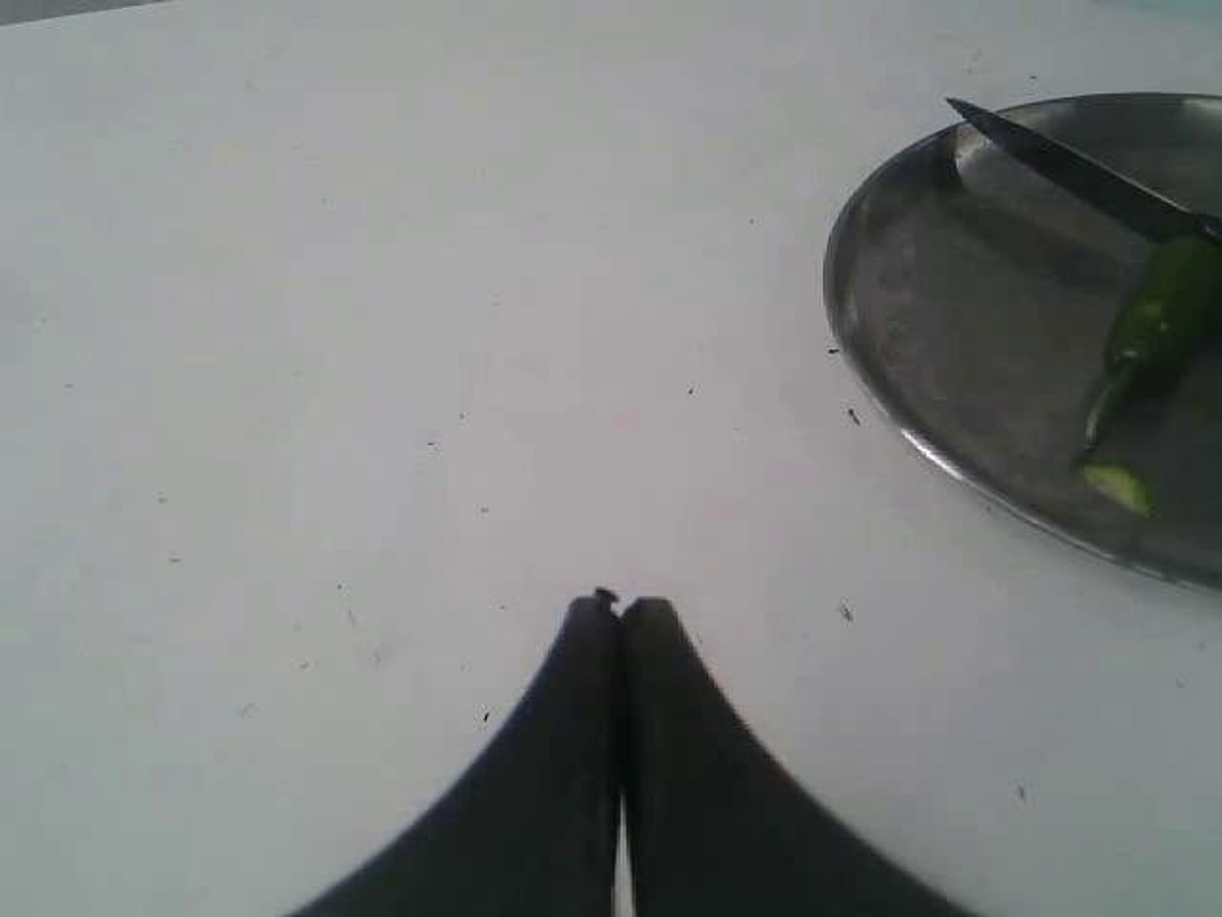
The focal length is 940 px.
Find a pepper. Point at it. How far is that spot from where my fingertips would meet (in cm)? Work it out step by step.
Where the fingertips would meet: pixel (620, 666), depth ≈ 12.0 cm
Pepper: pixel (1165, 323), depth ≈ 29.8 cm
Forward = object depth - fingertip depth = 29.8 - 12.0 = 17.8 cm
Right of the fingertips ≈ 17.3 cm
Down from the fingertips ≈ -6.1 cm
Total distance = √(forward² + right² + down²) = √(17.8² + 17.3² + (-6.1)²) = 25.6 cm
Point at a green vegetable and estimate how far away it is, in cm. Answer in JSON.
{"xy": [1114, 482], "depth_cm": 27.7}
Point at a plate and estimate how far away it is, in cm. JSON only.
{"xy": [978, 285], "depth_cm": 34.8}
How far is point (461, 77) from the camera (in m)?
0.544
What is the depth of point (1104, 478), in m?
0.278
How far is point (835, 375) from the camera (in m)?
0.324
